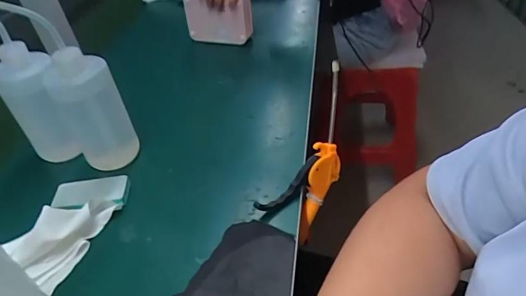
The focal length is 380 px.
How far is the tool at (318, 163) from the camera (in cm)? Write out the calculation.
Edges: (337, 60), (255, 209)
Physical span across the view: about 21.1 cm
Apparent span = sqrt((337 - 255)^2 + (209 - 60)^2) = 170 px
Distance = focal length * physical span / apparent span = 380 * 21.1 / 170 = 47.2 cm
